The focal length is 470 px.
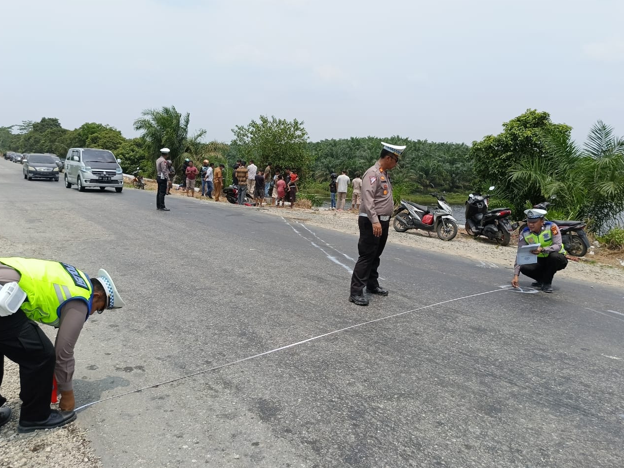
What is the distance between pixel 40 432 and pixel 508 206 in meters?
14.1

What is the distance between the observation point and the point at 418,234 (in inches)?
559

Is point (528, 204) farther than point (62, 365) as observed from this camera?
Yes

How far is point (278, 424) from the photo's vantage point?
3045mm

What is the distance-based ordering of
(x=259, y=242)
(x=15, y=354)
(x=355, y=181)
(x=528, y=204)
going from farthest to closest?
(x=355, y=181)
(x=528, y=204)
(x=259, y=242)
(x=15, y=354)

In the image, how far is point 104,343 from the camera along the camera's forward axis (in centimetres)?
423

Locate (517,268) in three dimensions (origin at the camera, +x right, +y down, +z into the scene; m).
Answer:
(3.03, 0.51, 7.01)

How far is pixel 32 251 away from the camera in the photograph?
7721 millimetres

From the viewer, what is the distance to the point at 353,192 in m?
20.0

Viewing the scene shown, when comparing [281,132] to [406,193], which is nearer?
[406,193]

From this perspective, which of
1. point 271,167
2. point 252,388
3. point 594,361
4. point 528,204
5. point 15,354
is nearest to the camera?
point 15,354

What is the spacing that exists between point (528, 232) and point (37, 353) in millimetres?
6442

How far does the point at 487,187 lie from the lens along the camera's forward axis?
15.8 metres

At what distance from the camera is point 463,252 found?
11.1m

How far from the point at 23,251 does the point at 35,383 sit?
19.0 ft

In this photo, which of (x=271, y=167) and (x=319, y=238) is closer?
(x=319, y=238)

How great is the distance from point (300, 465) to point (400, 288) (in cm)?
419

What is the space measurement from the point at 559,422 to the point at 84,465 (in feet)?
9.88

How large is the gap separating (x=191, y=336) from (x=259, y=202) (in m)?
15.2

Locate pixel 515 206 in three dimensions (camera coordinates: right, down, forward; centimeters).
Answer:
(657, -89, 1534)

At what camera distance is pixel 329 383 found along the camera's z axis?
3624 millimetres

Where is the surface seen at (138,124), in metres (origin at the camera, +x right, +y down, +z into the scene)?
(-11.10, -7.02, 30.42)

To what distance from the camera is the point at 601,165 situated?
12252mm
